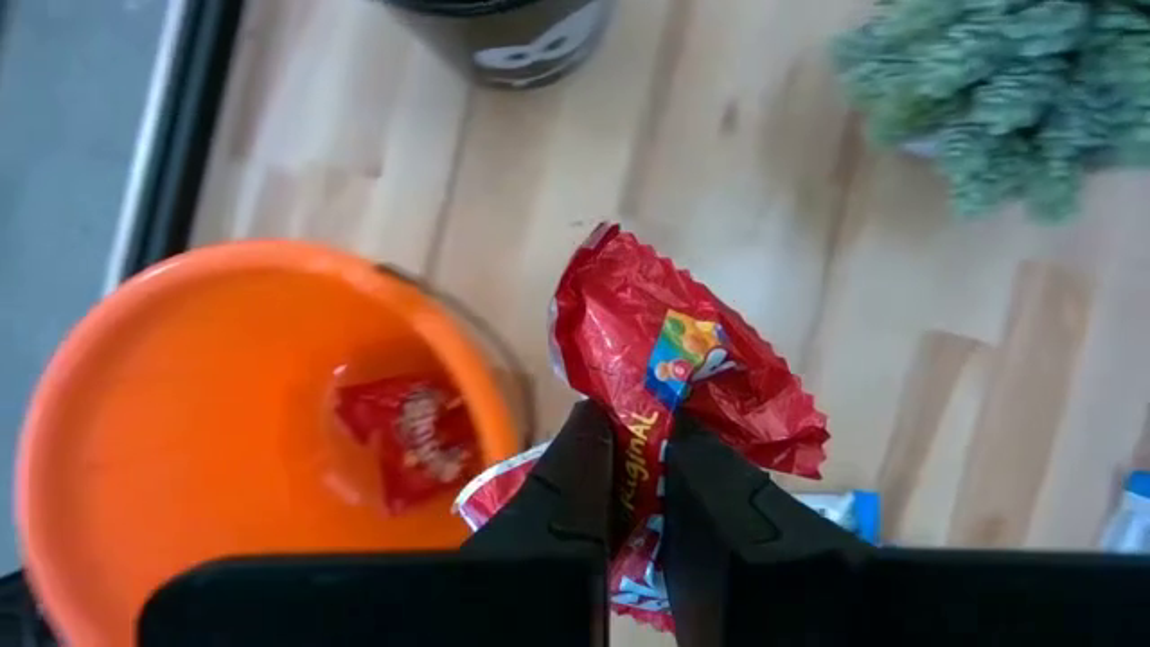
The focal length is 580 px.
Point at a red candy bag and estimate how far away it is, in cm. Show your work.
Location: (401, 414)
Edges: (387, 379), (436, 495)
Size in the image = √((436 − 387)² + (495 − 379)²) = 126 px
Actual size ≈ 6.6 cm
Distance from the camera = focal length × actual size ÷ size in the image = 580 × 6.6 ÷ 126 = 30.4 cm
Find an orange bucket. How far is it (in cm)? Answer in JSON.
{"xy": [189, 466], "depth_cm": 24.4}
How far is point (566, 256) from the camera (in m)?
0.320
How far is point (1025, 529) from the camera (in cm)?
31.6
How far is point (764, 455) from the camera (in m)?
0.102
